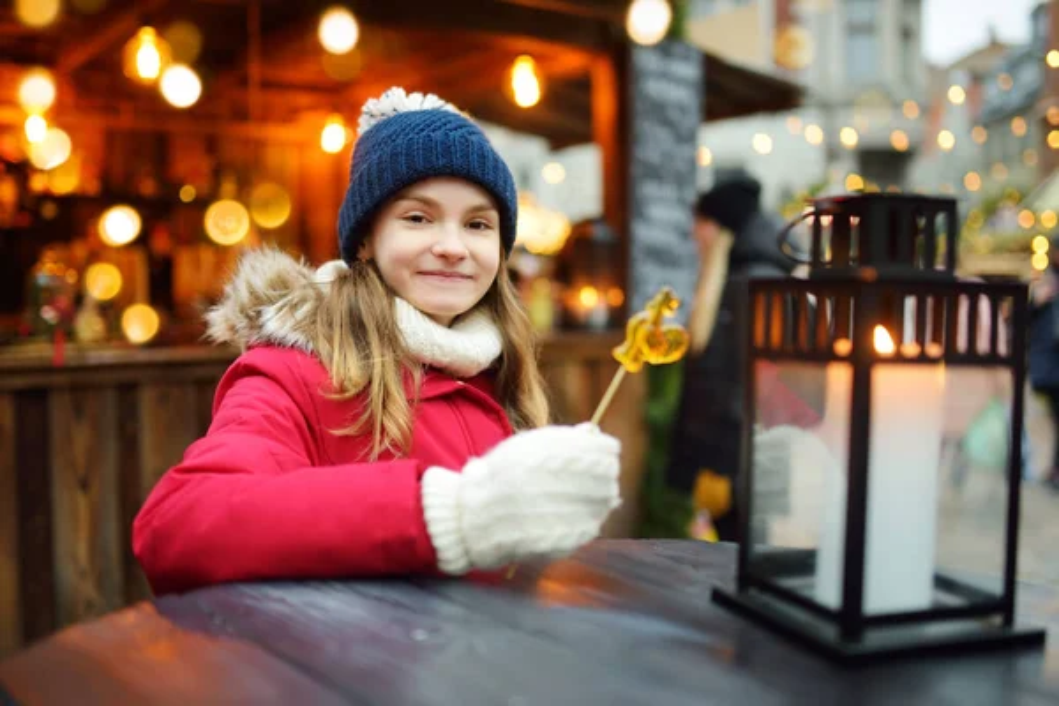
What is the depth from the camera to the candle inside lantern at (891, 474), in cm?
90.3
